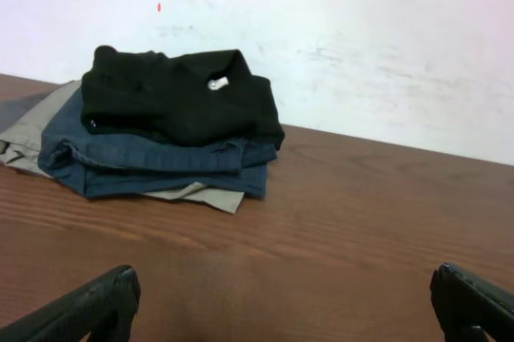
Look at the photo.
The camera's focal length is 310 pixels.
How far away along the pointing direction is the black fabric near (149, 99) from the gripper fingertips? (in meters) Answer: 0.279
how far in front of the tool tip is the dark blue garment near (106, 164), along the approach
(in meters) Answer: 0.208
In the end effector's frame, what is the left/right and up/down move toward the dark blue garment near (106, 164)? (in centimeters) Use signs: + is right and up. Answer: -18.1, -5.7
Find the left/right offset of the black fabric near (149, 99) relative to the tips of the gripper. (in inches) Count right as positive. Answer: -6.1
